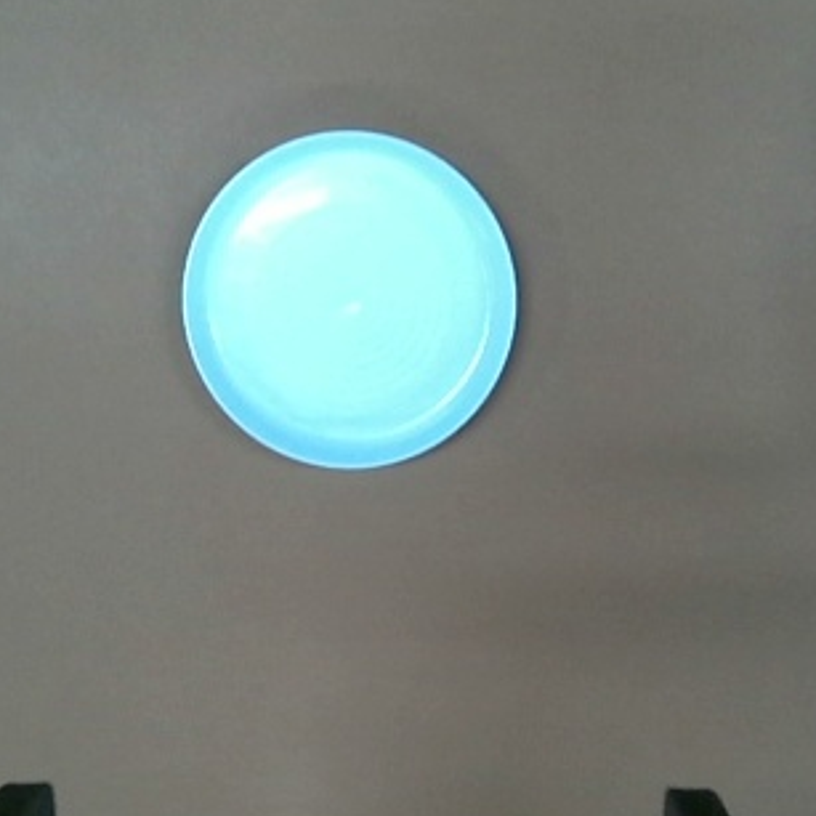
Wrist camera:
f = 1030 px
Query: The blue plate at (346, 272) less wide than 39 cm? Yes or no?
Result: Yes.
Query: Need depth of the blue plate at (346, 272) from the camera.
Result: Approximately 58.7 cm.
